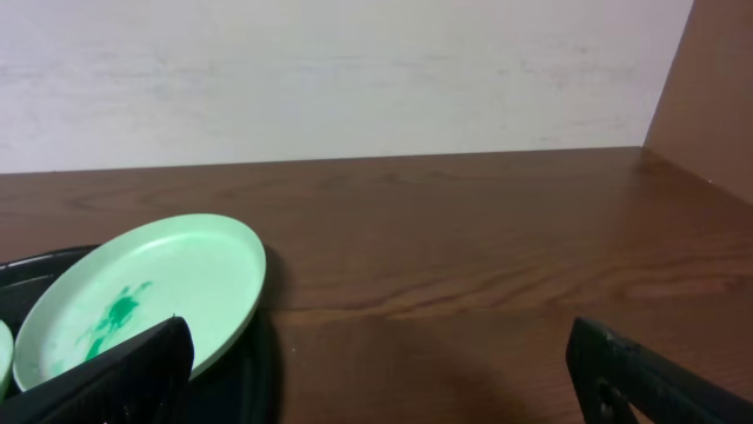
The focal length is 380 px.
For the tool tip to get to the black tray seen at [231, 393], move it nine centimetres to the left, fourteen centimetres down and ten centimetres forward.
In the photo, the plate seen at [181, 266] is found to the left of the gripper.
